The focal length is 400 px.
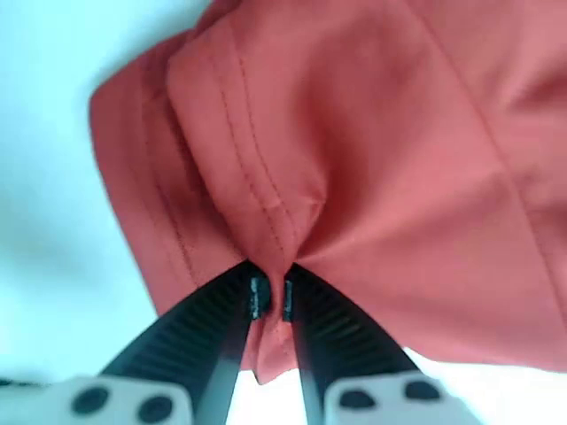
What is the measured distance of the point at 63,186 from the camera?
118mm

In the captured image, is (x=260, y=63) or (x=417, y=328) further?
(x=417, y=328)

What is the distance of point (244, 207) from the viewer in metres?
0.124

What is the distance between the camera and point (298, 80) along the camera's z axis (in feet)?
0.380

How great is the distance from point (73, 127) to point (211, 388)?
0.079 metres

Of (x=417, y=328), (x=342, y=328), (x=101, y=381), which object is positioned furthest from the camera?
(x=417, y=328)

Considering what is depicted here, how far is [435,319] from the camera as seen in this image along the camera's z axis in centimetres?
15.0

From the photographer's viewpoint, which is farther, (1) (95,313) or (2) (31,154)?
(1) (95,313)

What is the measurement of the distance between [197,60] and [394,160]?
0.213 ft

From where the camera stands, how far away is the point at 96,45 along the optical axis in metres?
0.101

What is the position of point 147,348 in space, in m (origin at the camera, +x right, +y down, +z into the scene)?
(-0.032, 0.030, 0.089)

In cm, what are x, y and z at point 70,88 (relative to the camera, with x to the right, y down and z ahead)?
(-5.9, -3.3, 10.6)

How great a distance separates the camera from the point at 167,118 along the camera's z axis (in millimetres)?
115

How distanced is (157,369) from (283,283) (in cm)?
4.9

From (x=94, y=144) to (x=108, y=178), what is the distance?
10 mm

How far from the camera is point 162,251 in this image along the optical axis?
12.7cm

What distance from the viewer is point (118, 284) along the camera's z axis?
0.432 feet

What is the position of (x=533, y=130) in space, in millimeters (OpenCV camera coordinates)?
(77, -26, 128)

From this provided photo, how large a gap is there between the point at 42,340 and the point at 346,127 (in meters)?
0.128

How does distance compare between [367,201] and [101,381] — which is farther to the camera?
[367,201]

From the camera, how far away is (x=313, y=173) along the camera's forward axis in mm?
127

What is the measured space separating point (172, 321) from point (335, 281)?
0.203 feet

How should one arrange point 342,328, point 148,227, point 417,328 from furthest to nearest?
point 417,328 > point 148,227 > point 342,328
